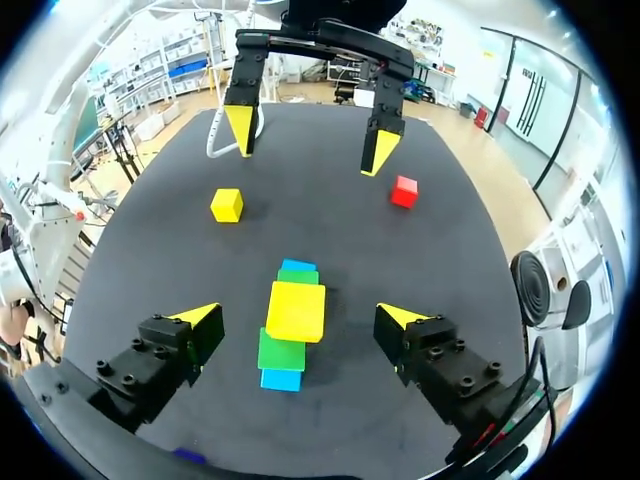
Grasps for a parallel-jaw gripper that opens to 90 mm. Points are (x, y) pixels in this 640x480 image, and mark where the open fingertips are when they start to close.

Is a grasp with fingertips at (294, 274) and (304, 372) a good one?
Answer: Yes

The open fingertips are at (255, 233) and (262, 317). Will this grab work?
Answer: No

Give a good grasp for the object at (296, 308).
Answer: [[258, 318], [336, 322]]

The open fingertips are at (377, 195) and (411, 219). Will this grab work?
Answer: No

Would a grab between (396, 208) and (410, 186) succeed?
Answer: Yes

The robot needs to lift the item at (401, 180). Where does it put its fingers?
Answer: [[384, 190], [419, 201]]

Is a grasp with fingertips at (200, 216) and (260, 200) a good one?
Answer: Yes

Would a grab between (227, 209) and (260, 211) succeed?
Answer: No

